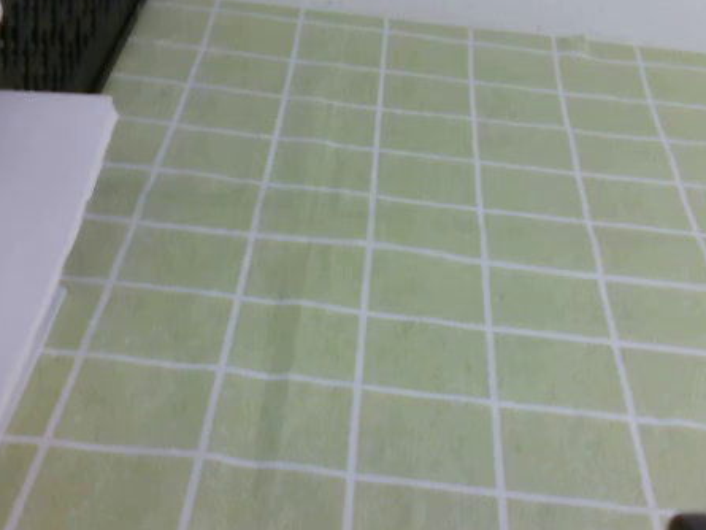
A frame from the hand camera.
The z-distance from the camera to the spot at (505, 138) is forty-five centimetres.
From the viewpoint of this photo, the spot at (227, 299) is thirty-five centimetres away.
In this photo, of the spot at (600, 57) and the spot at (8, 473), the more distant one is the spot at (600, 57).
